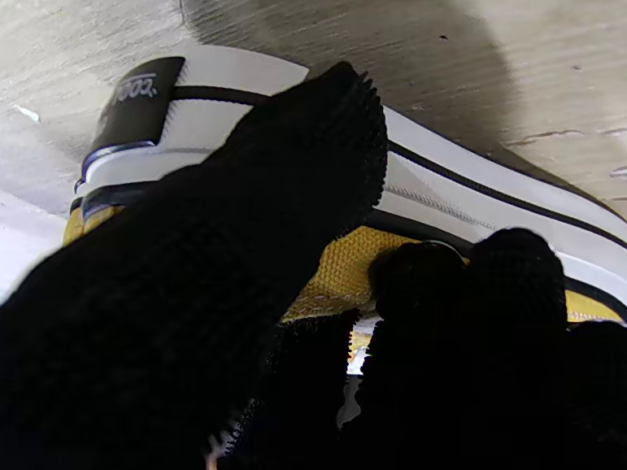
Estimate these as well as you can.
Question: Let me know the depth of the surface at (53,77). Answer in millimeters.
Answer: That's 169 mm.

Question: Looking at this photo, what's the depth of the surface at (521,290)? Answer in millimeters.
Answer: The surface at (521,290) sits about 97 mm away.

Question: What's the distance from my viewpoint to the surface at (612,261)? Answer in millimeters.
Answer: About 146 mm.

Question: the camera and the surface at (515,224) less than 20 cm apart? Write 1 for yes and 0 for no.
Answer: 1

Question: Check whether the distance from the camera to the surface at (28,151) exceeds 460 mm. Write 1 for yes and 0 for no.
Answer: 0

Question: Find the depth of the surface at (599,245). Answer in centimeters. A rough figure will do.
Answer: 15 cm from the camera.

